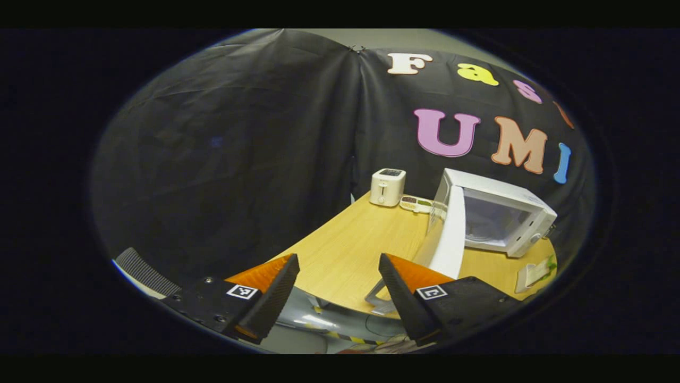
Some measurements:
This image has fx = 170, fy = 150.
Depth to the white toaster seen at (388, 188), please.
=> The camera is 26.2 in from the white toaster seen at (388, 188).
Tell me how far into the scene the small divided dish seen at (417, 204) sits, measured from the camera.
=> Somewhere near 28.5 in.
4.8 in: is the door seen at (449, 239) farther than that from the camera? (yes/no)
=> Yes
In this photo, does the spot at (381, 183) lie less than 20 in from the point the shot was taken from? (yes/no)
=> No
